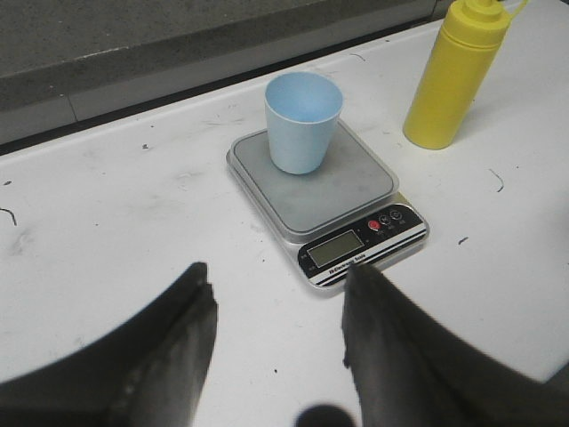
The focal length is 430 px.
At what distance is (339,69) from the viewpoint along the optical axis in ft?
2.12

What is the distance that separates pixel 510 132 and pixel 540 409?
23.25 inches

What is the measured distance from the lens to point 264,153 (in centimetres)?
47.1

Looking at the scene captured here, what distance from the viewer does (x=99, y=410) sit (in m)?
0.06

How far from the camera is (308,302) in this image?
1.328ft

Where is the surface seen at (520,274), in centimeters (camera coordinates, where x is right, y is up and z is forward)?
(23.6, -8.1, 44.0)

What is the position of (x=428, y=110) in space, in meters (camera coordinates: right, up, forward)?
(0.167, 0.097, 0.512)

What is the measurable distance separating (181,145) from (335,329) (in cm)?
28.1

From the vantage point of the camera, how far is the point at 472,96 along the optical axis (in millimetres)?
493

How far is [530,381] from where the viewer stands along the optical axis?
0.07 meters

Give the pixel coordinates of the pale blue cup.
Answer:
(302, 120)

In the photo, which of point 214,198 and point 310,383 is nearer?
point 310,383

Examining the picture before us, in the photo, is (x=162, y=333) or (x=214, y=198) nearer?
(x=162, y=333)

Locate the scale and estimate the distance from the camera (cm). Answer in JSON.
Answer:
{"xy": [324, 191], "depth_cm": 44.4}

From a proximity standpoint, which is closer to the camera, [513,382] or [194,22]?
[513,382]

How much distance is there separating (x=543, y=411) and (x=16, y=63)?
0.52m

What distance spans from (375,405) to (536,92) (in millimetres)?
671

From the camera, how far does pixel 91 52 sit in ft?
1.54

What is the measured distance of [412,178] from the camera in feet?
1.69
